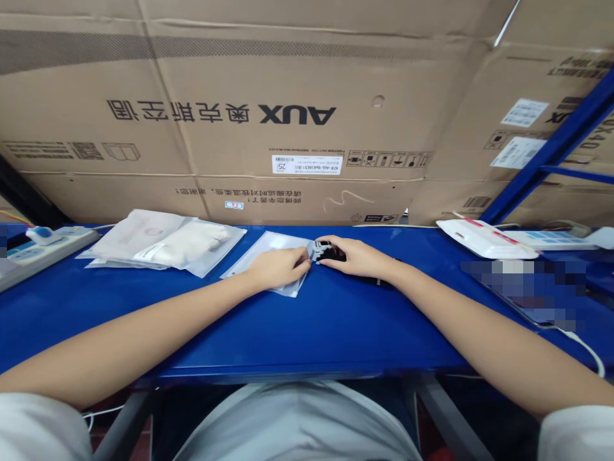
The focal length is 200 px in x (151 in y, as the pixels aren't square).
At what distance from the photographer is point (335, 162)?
0.43m

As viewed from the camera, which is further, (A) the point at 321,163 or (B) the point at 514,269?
(B) the point at 514,269

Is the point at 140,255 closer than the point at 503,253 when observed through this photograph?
Yes

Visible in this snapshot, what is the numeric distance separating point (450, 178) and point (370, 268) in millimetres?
371

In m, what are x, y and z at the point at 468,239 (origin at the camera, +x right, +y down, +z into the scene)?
(0.369, 0.028, 0.486)

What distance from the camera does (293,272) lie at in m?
0.35

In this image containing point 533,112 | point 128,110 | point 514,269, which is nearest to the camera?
point 128,110

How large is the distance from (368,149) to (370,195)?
139mm

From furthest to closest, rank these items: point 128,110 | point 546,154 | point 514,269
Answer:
point 514,269
point 546,154
point 128,110

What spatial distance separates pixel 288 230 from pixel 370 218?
0.23m

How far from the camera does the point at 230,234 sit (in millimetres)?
472

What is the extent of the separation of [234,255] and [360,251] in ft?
0.83

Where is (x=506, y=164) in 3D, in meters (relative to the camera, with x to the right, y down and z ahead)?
(0.452, -0.200, 0.486)

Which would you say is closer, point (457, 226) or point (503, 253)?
point (503, 253)

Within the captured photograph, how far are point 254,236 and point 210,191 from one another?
171 mm

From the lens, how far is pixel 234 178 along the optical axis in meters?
0.45

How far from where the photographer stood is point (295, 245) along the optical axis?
1.552 ft

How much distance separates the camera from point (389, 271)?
1.073 ft

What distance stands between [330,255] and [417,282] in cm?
15.5

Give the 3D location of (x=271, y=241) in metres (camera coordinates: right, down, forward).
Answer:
(-0.083, 0.033, 0.478)

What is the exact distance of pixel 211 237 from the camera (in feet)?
1.43

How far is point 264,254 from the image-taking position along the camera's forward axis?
0.37m

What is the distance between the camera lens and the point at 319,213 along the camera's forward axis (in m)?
0.54
